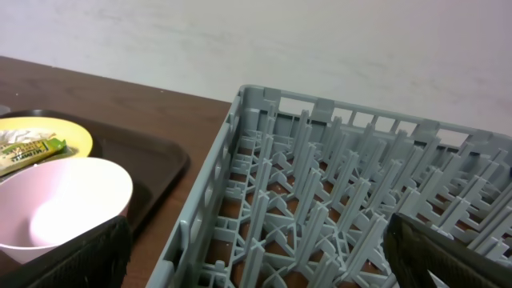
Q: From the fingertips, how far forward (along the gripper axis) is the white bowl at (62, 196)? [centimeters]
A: 15.5 cm
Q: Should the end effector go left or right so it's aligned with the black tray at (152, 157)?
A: left
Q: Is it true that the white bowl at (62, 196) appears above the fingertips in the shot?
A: yes
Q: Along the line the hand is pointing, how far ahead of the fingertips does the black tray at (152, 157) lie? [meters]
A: 0.274 m
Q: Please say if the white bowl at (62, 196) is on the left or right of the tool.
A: left
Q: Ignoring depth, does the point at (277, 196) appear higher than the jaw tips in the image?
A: yes
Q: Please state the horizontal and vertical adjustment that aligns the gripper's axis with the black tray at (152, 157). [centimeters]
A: left 15.4 cm, down 11.1 cm
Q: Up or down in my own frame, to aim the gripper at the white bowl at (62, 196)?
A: down
